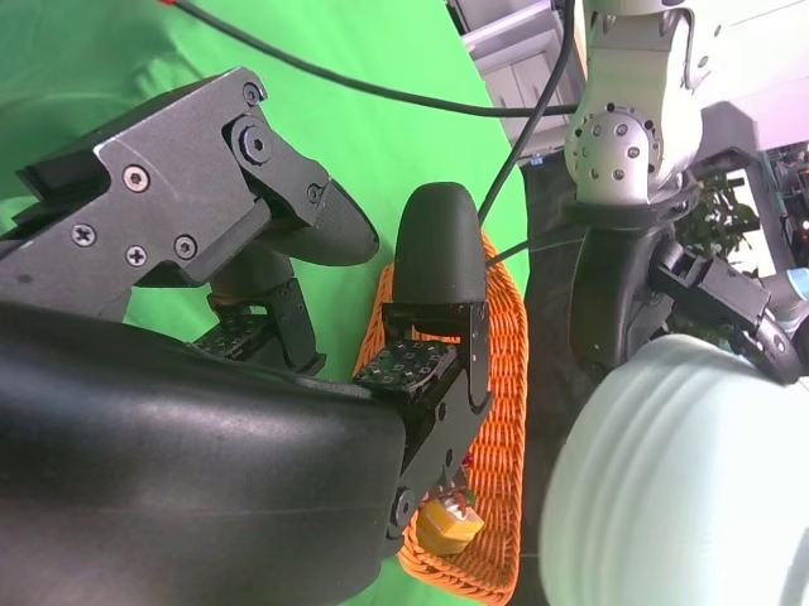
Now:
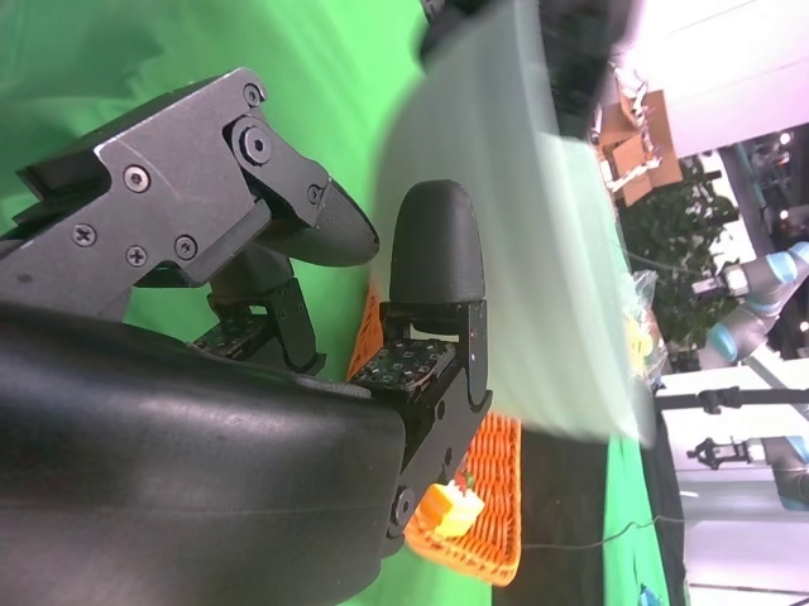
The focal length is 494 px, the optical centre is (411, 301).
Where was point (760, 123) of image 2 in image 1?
[787, 131]
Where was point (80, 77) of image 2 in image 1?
[85, 75]
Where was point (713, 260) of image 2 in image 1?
[731, 269]
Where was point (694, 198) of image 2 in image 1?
[714, 206]
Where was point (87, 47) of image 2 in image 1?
[95, 44]
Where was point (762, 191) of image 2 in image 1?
[785, 200]
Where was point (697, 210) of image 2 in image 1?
[716, 217]
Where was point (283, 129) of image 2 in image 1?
[295, 130]
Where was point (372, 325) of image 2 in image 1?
[377, 334]
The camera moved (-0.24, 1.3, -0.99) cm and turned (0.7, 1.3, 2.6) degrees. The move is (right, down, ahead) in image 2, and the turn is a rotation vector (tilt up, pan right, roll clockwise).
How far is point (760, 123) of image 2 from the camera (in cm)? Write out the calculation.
In image 1: (787, 131)
Lens distortion: small
Without the rotation = (787, 131) rotated by (-0.7, -1.3, -2.6) degrees = (760, 124)
Shift in y = 124 - 123 = 1 px, too small to triangulate
Estimated depth ≈ 240.9 cm
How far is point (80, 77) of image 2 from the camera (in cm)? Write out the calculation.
In image 1: (85, 75)
Lens distortion: small
Without the rotation = (85, 75) rotated by (-0.7, -1.3, -2.6) degrees = (61, 94)
Shift in x = 61 - 80 = -19 px
Pixels from centre = 61 - 411 = -350 px
Depth = (focal length × move right - pixels from centre × move ahead) / shift = (494 × (-0.24) - (-350) × (-0.99)) / (-19) = (-118.56 - 346.5) / (-19) = -465.06 / (-19) = 24.5 cm
